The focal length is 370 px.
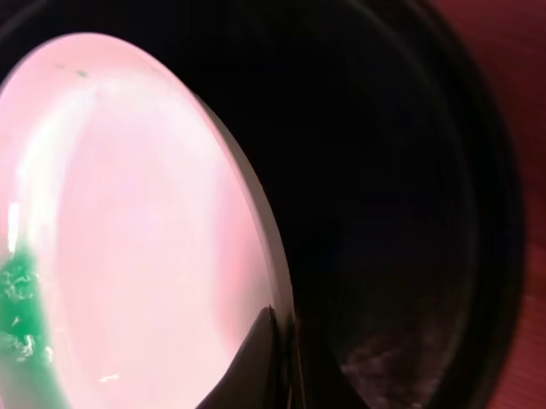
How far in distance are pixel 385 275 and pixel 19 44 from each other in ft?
0.840

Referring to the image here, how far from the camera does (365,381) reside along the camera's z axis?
0.192 meters

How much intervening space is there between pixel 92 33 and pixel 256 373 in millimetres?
230

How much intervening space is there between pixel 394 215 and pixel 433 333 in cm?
6.5

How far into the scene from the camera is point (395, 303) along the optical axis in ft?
0.635

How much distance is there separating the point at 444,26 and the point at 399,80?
0.045m

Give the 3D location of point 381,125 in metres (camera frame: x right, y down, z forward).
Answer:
(0.059, -0.043, 0.199)

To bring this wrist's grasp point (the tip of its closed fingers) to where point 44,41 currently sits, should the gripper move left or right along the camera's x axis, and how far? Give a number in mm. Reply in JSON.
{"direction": "left", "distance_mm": 141}

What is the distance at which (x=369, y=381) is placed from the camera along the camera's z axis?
0.629ft

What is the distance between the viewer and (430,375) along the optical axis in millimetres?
189

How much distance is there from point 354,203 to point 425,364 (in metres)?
0.091

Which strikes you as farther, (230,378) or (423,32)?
(423,32)

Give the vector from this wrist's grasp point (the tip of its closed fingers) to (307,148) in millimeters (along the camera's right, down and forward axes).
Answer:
(18, -65, 108)

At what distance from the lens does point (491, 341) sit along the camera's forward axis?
0.190 m

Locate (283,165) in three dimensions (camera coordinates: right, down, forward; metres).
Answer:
(0.006, -0.022, 0.204)

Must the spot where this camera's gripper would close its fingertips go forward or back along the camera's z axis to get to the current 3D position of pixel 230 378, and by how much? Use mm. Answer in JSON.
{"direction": "back", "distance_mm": 28}

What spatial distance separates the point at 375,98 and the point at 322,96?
0.096 ft

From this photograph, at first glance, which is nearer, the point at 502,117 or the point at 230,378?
the point at 230,378

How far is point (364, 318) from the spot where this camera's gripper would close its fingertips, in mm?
113

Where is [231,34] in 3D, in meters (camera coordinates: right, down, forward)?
(-0.024, -0.097, 0.211)

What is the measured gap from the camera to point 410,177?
19.7cm

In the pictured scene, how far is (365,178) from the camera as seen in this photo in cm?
19.9

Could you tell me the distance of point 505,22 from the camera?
8.07 inches

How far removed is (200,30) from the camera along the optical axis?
0.698ft
